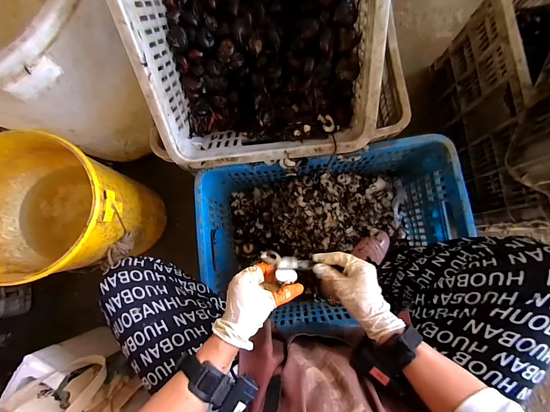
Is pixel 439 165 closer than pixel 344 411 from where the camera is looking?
No

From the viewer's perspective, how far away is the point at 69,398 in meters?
0.55

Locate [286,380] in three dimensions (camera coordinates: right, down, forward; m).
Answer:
(0.016, 0.235, 0.365)

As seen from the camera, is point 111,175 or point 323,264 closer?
point 323,264

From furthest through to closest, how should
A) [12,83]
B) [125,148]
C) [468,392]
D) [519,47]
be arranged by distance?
[125,148], [519,47], [12,83], [468,392]

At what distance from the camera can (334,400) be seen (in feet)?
1.14

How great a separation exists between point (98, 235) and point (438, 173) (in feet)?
2.31

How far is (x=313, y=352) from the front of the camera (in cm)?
42.2

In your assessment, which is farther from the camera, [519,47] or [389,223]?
[389,223]

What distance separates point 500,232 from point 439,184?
35.7 centimetres

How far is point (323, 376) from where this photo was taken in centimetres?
37.3

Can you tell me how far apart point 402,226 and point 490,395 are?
1.592ft

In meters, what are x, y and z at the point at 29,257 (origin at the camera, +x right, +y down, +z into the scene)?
(-0.583, 0.123, 0.645)

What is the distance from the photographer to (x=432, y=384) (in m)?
0.33

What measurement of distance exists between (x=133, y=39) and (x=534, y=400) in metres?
1.14

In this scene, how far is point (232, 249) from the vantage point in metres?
0.72

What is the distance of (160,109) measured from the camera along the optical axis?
1.419ft

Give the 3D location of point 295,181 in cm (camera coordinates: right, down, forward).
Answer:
(4.9, -5.7, 64.6)

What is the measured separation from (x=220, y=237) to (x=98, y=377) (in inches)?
14.94

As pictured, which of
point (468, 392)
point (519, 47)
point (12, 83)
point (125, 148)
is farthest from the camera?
point (125, 148)

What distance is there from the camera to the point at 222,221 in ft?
2.17

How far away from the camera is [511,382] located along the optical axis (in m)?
0.34

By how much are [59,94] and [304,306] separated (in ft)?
2.10
